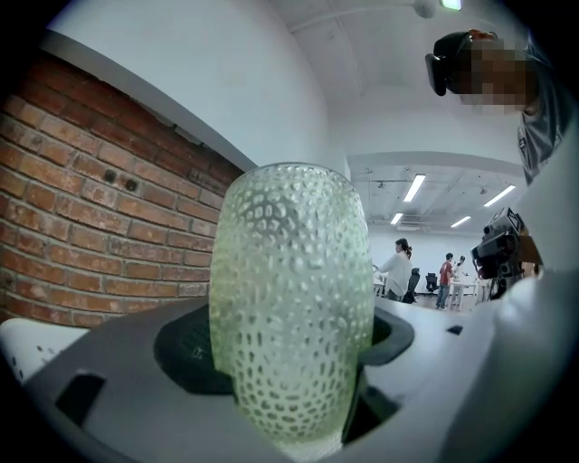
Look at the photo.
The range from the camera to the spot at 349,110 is 50.2 inches.
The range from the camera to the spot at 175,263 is 14.7 inches.
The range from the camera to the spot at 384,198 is 140.1 inches.
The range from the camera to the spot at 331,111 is 55.2 inches.
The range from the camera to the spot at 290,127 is 26.9 inches.
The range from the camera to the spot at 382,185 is 119.1 inches.
